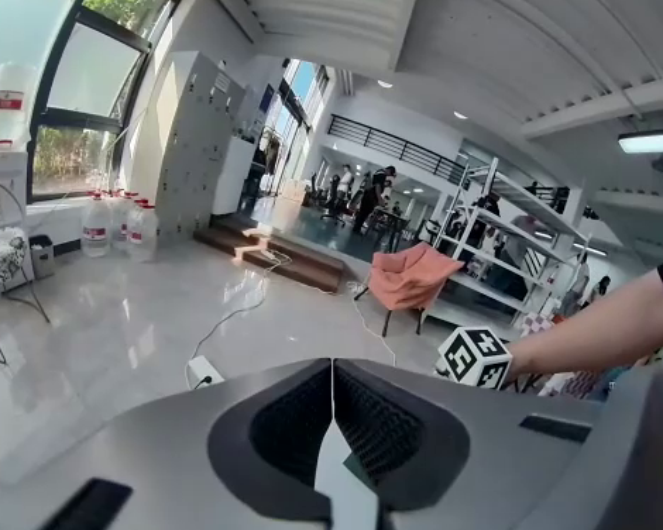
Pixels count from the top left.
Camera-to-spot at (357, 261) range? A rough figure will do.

About 2.8 m

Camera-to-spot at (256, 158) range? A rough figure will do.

About 3.4 m

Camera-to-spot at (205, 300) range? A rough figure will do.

About 1.4 m

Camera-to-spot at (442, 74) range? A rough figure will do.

About 1.8 m

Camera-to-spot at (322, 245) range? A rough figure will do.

About 2.8 m

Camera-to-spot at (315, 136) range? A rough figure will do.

About 5.6 m

